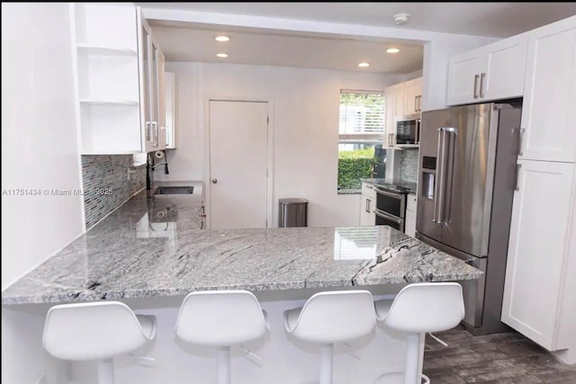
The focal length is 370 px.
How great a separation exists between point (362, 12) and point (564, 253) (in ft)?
6.05

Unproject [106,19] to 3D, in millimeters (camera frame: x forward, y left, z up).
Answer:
(1937, 953, 908)

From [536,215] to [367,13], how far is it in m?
1.66

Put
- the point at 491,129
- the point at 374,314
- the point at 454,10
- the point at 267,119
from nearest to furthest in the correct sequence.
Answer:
the point at 454,10 → the point at 374,314 → the point at 491,129 → the point at 267,119

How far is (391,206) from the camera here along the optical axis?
4.12 m

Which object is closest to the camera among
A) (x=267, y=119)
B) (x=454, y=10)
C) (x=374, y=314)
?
(x=454, y=10)

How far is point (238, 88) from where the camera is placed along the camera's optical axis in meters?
4.52

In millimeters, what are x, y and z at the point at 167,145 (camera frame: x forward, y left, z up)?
(3748, 1222, 476)

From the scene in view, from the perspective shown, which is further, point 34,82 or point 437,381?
point 437,381

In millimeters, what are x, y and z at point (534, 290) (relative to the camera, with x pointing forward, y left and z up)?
(2379, -1589, -639)

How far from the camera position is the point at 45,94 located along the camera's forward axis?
1424 mm

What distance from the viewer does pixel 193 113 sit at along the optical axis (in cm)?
445

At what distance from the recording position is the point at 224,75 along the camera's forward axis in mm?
4449

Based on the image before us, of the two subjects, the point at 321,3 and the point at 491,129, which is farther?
the point at 491,129

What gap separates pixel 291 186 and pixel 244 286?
3.44 metres

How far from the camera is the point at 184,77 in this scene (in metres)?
4.35

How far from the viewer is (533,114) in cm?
236

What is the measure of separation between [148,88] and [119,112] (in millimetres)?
268

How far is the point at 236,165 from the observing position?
4641 millimetres

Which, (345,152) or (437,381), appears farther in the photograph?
(345,152)

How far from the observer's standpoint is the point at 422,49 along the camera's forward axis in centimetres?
355

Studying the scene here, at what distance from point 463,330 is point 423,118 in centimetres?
174

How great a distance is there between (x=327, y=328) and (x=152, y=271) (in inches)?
28.9
